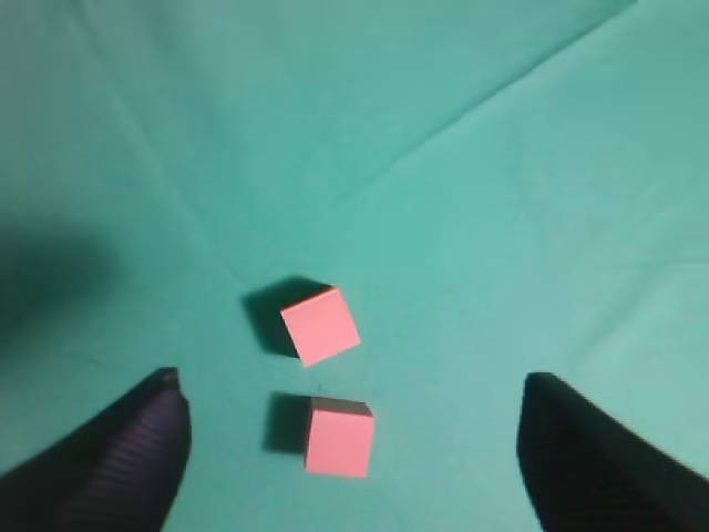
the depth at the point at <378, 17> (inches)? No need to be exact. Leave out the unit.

12

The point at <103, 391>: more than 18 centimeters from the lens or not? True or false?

True.

